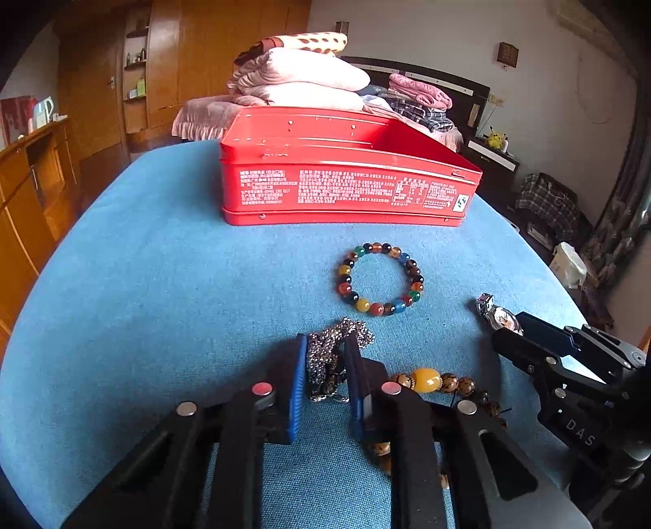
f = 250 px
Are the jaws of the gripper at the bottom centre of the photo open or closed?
Partly open, gripping a chain
How far does pixel (464, 429) sit from pixel (444, 205)? Answer in millimeters. Reply in plain English.
The distance from pixel (444, 205) to pixel (464, 429) is 216 mm.
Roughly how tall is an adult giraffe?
About 4.5 to 5.5 metres
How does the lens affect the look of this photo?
It gives a wide-angle view with curved, darkened corners.
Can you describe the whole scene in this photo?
A robot gripper reaches over a round blue surface holding a red plastic container, beaded bracelets, a silver chain and a watch. A second black robotic arm comes in from the right. Behind is a bedroom with folded pink bedding, wooden cabinets and a bedside table.
